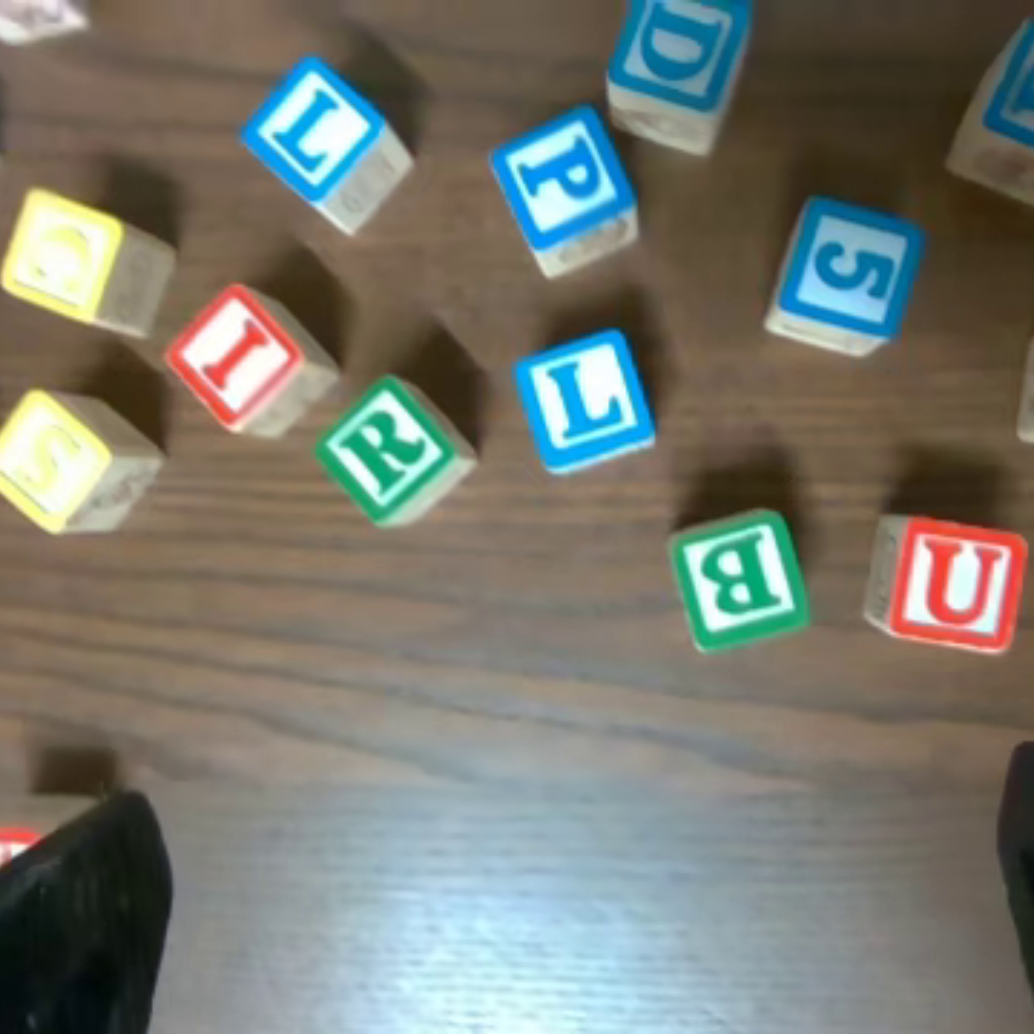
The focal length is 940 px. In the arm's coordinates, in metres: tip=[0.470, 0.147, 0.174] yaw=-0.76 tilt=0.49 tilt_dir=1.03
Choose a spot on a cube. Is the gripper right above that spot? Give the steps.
Cube: at (558, 173)
Going straight down, the gripper lands at: (624, 661)
Error right in the picture ≈ -0.016 m
Error up in the picture ≈ 0.130 m
Picture right, in the arm's axes = (cos(yaw), sin(yaw)) = (cos(-0.76), sin(-0.76)) = (0.725, -0.689)
Picture up, in the arm's axes = (-sin(yaw), cos(yaw)) = (0.689, 0.725)
Move = error right × picture right + error up × picture up = -0.016 × (0.725, -0.689) + 0.130 × (0.689, 0.725) = (0.078, 0.105) m
Target = tip + move = (0.470, 0.147) + (0.078, 0.105) = (0.548, 0.252) m
Length of the move = √(0.078² + 0.105²) = 0.131 m
Lined up (within 0.02 m)? 0.131 ≥ 0.02, so no
